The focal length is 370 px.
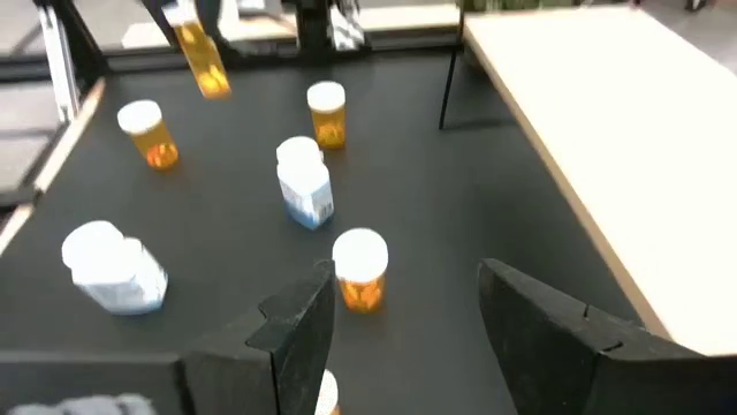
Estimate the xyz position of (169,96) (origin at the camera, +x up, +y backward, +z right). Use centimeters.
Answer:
(17.1, -56.2, -30.4)

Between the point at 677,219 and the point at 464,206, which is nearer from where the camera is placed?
the point at 677,219

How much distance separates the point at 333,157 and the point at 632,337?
42.8 centimetres

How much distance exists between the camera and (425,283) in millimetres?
358

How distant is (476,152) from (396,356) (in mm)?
277

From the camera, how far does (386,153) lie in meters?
0.474

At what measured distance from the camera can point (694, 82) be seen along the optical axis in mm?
310

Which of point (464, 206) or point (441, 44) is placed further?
point (441, 44)

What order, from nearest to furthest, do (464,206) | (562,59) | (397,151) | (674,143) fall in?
(674,143), (562,59), (464,206), (397,151)

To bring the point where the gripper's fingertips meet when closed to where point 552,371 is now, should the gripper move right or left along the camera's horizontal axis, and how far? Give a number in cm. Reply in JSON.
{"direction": "right", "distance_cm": 2.4}

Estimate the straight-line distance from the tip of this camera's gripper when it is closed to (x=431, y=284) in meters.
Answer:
0.258

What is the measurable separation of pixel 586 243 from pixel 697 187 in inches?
6.19

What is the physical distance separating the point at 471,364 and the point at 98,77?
0.687 metres

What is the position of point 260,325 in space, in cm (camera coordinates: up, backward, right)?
(-2.0, -6.5, -1.9)

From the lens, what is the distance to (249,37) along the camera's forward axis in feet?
2.109

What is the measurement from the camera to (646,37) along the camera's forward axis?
36.2cm

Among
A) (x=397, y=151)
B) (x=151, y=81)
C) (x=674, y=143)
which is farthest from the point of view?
(x=151, y=81)

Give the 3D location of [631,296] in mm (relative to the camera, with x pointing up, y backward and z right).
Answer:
(-46, -194, 138)

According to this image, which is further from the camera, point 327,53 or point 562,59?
point 327,53

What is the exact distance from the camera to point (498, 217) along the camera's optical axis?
1.334 ft

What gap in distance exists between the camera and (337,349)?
0.318 m

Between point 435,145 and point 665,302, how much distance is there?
0.330 meters

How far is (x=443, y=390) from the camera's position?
0.969ft

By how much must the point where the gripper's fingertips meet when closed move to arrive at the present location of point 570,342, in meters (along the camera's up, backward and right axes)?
(-0.005, 0.045, 0.024)

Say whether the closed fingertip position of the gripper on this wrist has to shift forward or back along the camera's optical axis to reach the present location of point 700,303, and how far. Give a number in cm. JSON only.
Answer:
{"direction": "forward", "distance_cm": 7.5}

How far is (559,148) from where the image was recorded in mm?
258

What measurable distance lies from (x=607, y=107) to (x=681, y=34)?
288.5cm
